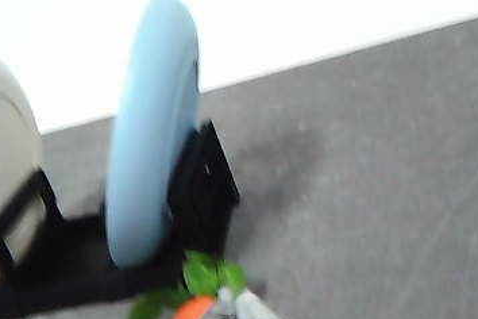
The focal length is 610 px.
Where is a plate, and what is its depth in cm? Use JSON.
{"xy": [154, 120], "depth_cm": 36.3}
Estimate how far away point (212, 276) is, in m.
0.388
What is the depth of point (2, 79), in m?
0.481
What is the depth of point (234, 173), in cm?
57.6
